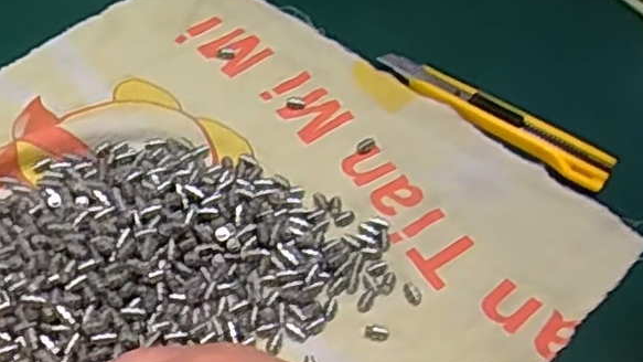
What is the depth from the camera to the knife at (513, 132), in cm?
40.1
